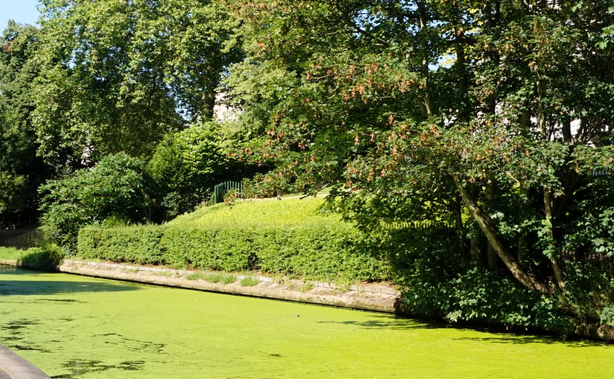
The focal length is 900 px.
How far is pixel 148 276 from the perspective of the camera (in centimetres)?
2824

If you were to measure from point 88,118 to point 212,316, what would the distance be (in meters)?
25.2

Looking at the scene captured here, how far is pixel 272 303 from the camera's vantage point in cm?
1973

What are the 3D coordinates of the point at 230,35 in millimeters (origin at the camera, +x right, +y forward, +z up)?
(-3100, 36147, 6236)

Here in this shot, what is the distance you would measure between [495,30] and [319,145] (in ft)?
10.5

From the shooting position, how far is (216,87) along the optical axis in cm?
3936

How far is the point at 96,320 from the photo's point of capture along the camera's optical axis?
612 inches

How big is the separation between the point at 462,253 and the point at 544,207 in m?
2.17

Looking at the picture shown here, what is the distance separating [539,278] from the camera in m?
14.4

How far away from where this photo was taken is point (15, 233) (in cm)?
4795

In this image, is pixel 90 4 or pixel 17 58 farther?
pixel 17 58

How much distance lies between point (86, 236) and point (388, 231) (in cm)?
2039

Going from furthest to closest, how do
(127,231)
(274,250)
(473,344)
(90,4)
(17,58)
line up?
(17,58) → (90,4) → (127,231) → (274,250) → (473,344)

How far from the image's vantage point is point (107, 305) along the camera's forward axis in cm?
1871

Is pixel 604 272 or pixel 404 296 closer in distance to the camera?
pixel 604 272

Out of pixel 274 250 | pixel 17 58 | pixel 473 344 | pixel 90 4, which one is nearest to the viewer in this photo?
pixel 473 344

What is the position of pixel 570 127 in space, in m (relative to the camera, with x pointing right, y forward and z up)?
(3.97, 13.82, 0.95)

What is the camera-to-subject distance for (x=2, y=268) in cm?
3979

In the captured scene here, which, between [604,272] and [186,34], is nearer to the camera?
[604,272]

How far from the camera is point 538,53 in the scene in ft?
40.8

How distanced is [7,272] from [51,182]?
509cm

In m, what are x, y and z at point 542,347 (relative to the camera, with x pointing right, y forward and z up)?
(3.16, 12.34, -2.13)

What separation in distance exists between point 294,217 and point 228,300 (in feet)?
16.3
